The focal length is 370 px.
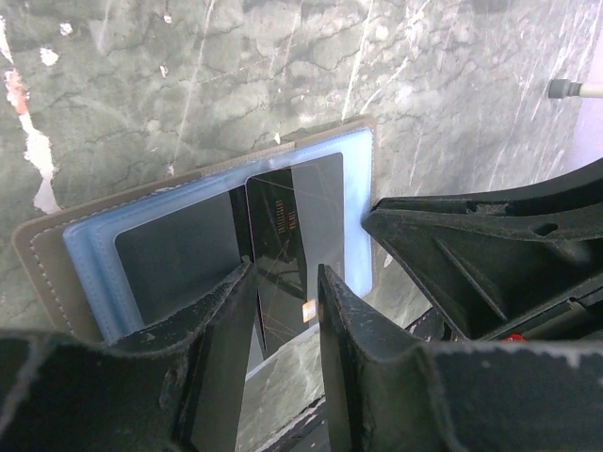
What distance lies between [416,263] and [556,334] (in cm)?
6.5

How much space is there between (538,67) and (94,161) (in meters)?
0.38

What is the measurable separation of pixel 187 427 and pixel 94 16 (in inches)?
4.16

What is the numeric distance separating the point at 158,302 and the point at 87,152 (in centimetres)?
5.4

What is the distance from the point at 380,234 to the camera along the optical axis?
0.19 m

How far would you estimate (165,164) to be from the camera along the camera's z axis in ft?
0.41

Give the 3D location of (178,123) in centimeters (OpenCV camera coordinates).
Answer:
(-4.1, -3.5, 12.3)

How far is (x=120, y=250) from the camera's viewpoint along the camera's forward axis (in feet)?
0.38

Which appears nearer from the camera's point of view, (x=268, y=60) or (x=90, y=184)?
(x=90, y=184)

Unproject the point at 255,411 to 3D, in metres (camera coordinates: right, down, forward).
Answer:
(-0.023, 0.096, 0.192)

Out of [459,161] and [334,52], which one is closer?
[334,52]

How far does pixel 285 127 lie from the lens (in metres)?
0.15

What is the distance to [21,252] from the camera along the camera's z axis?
0.337ft

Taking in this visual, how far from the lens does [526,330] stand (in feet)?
0.53

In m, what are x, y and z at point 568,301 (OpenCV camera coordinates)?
(0.107, 0.029, 0.146)

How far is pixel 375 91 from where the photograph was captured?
0.19m

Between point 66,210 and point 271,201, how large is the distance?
71 mm

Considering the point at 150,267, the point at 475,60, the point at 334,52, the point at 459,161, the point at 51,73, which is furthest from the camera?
the point at 459,161

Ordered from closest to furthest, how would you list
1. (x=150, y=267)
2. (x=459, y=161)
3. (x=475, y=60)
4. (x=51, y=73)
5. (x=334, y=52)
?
(x=51, y=73)
(x=150, y=267)
(x=334, y=52)
(x=475, y=60)
(x=459, y=161)

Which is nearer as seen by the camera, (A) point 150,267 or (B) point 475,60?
(A) point 150,267

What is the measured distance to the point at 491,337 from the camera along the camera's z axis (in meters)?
0.17

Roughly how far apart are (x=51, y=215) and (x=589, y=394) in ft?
0.40

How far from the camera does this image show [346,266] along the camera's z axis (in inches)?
7.78
